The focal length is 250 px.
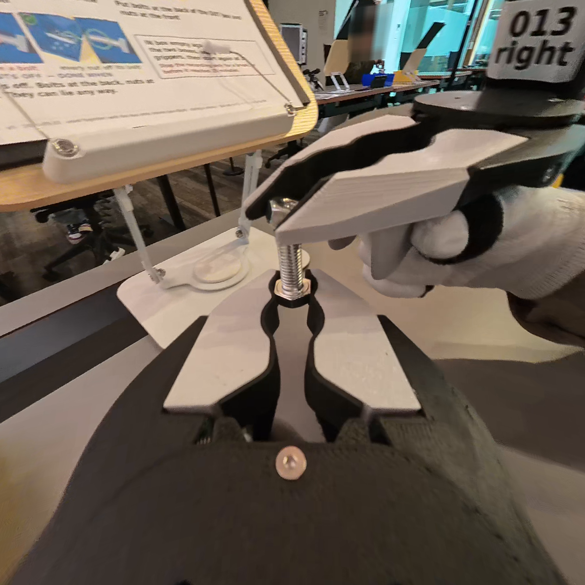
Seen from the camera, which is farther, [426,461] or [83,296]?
[83,296]

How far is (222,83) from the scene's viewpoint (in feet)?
0.754

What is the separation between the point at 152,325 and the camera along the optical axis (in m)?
0.271

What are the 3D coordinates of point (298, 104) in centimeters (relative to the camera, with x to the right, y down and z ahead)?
(0.7, -20.8, 27.1)

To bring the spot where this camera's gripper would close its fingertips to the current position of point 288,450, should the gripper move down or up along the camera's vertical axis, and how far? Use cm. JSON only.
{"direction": "down", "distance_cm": 4.3}

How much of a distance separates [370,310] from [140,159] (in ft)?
0.628

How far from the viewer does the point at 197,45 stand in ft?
0.742

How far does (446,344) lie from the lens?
0.808 ft

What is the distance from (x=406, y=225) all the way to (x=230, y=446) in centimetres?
10.1

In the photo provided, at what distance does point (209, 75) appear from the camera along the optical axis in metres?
0.225

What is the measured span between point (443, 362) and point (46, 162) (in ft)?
1.103

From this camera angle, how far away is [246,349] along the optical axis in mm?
79

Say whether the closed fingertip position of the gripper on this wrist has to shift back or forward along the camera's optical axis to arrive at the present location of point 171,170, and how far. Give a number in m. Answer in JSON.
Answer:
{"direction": "forward", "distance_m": 0.059}

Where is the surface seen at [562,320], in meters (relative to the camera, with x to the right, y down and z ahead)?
(0.194, 0.020, 0.177)

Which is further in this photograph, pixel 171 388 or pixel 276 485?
pixel 171 388

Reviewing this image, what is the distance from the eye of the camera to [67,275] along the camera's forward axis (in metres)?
1.520

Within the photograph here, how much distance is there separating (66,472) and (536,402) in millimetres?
367

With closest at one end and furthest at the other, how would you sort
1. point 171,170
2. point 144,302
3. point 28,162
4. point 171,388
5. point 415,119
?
point 171,388
point 415,119
point 28,162
point 171,170
point 144,302

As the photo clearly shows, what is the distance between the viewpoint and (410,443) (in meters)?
0.056

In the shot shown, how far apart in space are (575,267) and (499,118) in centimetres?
11.7

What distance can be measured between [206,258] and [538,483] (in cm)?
38.4

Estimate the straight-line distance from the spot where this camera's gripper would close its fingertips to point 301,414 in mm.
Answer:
126

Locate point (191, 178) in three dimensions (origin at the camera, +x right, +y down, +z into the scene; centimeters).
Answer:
(-117.0, -132.2, 283.6)

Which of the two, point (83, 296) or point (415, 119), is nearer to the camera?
point (415, 119)

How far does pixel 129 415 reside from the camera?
0.200 feet

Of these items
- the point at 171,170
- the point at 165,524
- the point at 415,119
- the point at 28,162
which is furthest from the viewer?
the point at 171,170

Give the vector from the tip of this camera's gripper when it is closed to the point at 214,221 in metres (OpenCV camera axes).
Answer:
(-0.147, -0.123, 0.316)
